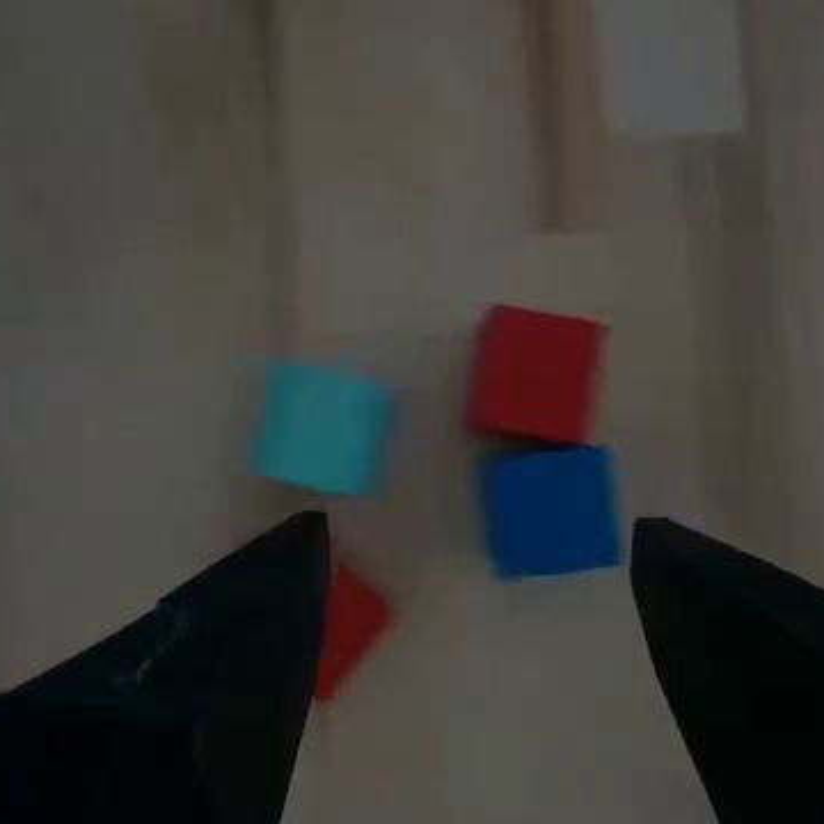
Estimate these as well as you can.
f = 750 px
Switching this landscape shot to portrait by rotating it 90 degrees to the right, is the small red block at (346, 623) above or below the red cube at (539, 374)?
above

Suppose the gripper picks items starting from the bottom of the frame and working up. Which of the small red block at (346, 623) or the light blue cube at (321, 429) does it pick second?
the light blue cube

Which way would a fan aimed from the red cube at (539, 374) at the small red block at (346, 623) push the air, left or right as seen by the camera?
left

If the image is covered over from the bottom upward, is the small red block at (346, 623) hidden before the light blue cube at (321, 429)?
yes

